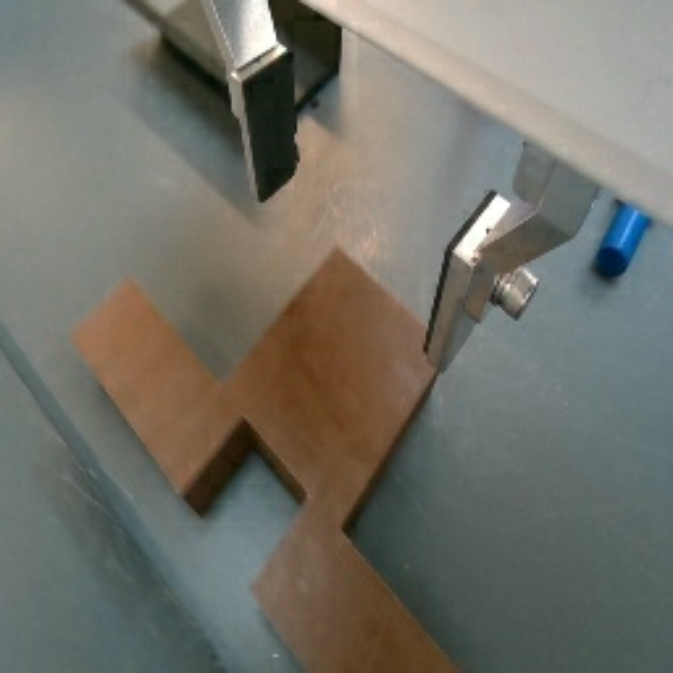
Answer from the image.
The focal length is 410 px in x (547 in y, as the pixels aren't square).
1. Which would the camera see as farther away: point (534, 650) or point (90, 387)?
point (90, 387)
2. Which would the camera see as farther away: point (277, 645) or point (608, 277)?
point (608, 277)
3. Which would the camera see as farther away: point (61, 503) or point (605, 379)?
point (605, 379)
4. What's the depth to point (377, 393)?
158mm
5. distance from point (61, 503) to point (90, 387)?
48mm
